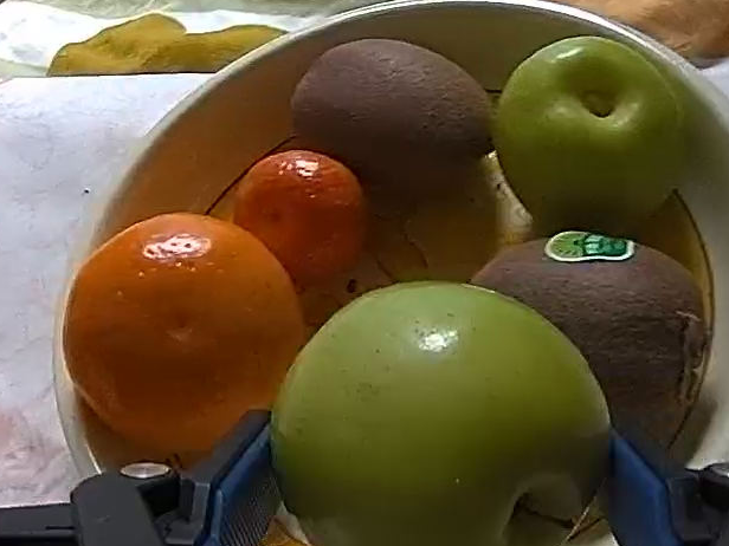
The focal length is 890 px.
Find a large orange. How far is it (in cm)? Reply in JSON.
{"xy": [184, 329], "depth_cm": 20.2}
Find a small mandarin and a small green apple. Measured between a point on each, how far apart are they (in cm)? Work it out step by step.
Small mandarin: at (300, 216), depth ≈ 23.8 cm
Small green apple: at (589, 140), depth ≈ 21.8 cm
Difference in the image plane ≈ 7.8 cm
Depth difference = 23.8 - 21.8 = 2.0 cm
Straight-line distance = √(difference in the image plane² + depth difference²) = √(7.8² + 2.0²) = 8.1 cm
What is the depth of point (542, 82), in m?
0.228
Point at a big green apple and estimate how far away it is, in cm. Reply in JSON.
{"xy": [436, 441], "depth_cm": 11.0}
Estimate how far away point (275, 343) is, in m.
0.212
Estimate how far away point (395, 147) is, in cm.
25.1
